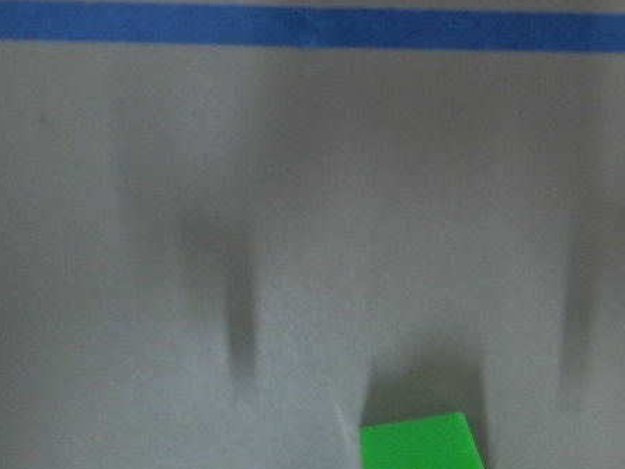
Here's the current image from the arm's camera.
Let me know the depth of the surface at column 556, row 259. Roughly 7.2 in from the viewpoint.
What is the distance between the camera and the surface at column 415, row 190? About 7.1 in from the camera.
For this image, is the surface at column 177, row 274 less than 20 in away from the camera? yes
The surface at column 423, row 304 is how far from the camera? The depth is 7.4 in.
For this image, is the surface at column 590, row 329 less than 18 in away from the camera? yes
